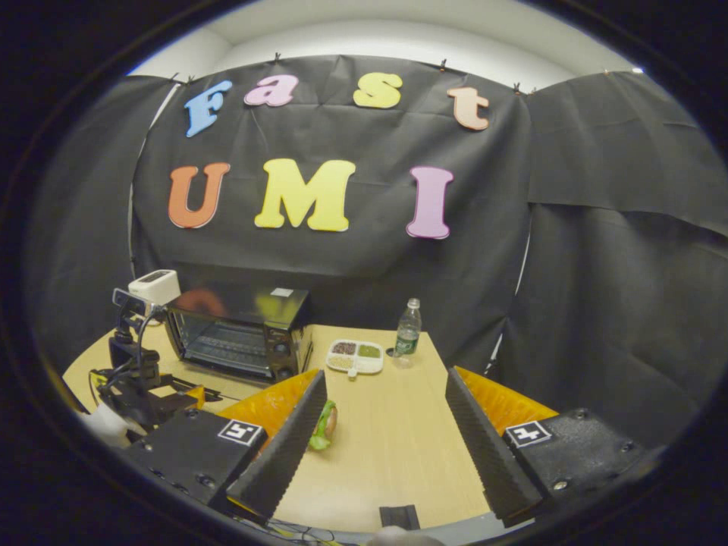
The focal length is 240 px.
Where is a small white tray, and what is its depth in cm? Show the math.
Location: (342, 361)
Edge pixels: (326, 354), (383, 360)
Apparent size = √((383 - 326)² + (360 - 354)²) = 57 px
True size ≈ 16.3 cm
Distance from the camera = focal length · true size / apparent size = 240 · 16.3 / 57 = 68.6 cm
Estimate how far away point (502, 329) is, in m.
0.985
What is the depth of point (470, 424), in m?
0.091
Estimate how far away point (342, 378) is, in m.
0.570
